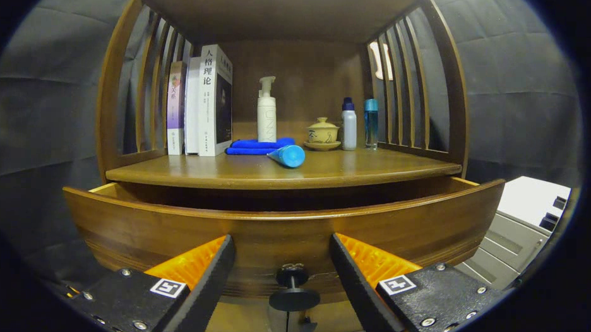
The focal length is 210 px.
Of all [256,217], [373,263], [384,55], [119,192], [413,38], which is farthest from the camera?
[384,55]

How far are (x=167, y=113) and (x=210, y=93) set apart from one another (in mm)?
117

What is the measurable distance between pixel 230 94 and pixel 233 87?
0.166 feet

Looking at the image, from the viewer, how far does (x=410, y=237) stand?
16.7cm

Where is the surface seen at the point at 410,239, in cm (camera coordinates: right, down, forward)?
(11.3, 8.4, 16.8)

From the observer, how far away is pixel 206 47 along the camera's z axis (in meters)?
0.33

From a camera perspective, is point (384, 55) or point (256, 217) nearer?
point (256, 217)

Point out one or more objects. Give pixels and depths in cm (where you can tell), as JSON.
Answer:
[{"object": "lidded yellow cup", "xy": [322, 133], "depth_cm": 44.8}, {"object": "light blue tube", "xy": [288, 155], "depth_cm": 27.6}, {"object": "folded blue cloth", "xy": [256, 144], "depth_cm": 41.6}, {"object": "wooden drawer", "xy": [172, 225], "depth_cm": 14.5}, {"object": "white pump bottle", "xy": [266, 116], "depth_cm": 44.0}, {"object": "grey cabinet", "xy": [519, 225]}]

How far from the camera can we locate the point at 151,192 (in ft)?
0.91

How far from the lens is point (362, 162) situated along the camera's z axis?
313 millimetres

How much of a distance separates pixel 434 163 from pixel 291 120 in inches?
15.40

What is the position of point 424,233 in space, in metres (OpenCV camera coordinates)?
(0.132, 0.081, 0.169)

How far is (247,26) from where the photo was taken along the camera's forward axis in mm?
389

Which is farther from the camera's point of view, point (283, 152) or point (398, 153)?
point (398, 153)

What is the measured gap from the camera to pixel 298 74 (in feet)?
1.73

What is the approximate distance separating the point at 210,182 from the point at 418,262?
0.26 meters

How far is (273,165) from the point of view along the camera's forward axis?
0.30 metres

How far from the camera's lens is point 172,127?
0.38 meters
